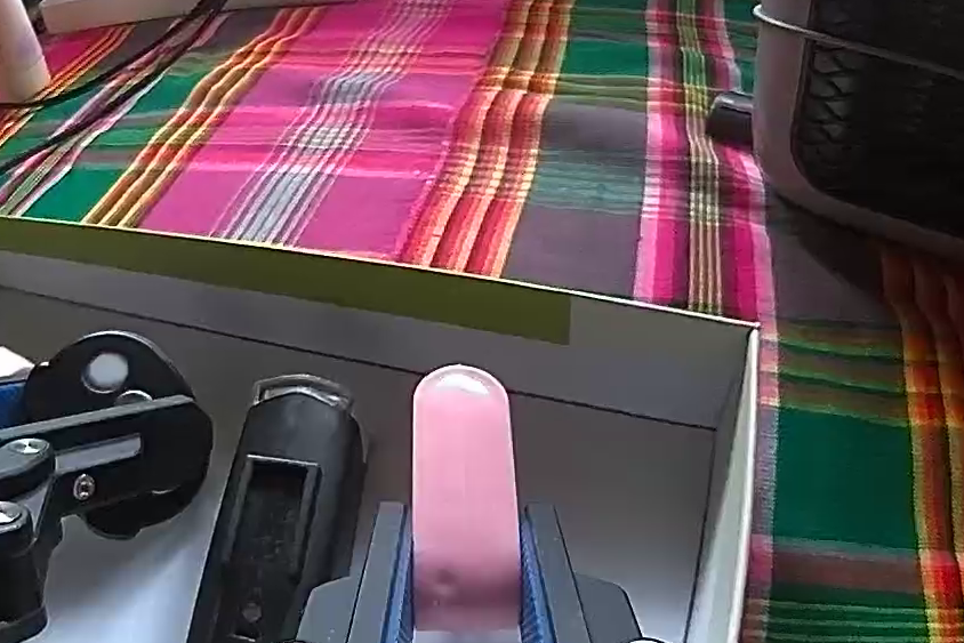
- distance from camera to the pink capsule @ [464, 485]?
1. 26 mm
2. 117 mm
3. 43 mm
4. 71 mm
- 2
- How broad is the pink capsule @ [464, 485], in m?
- 0.018 m
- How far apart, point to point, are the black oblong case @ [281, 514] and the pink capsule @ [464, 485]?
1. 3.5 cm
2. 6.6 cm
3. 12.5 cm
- 1
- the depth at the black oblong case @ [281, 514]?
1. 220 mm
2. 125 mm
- 2
